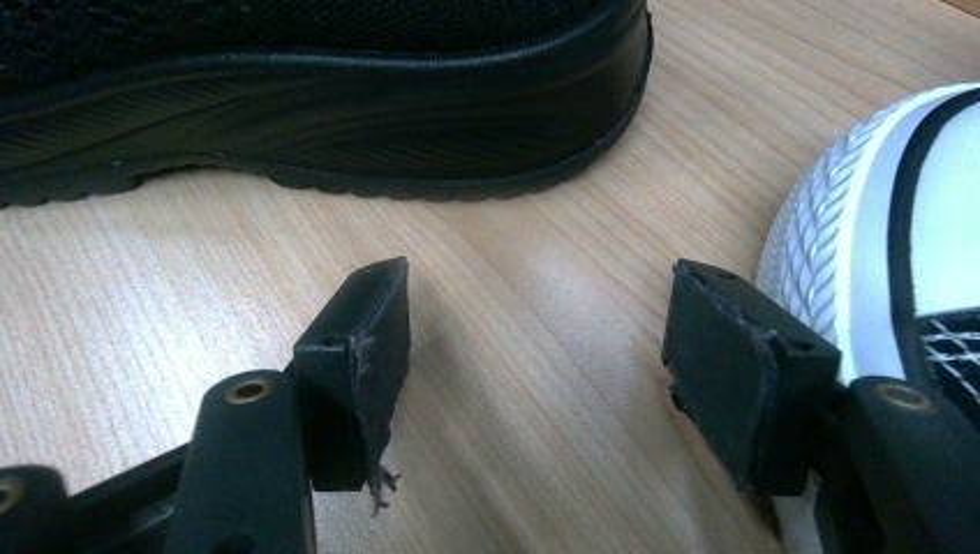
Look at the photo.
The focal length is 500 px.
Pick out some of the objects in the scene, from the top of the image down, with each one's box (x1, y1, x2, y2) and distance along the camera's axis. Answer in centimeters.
black shoe: [0, 0, 652, 205]; 10.6 cm
white shoe: [758, 83, 980, 552]; 7.9 cm

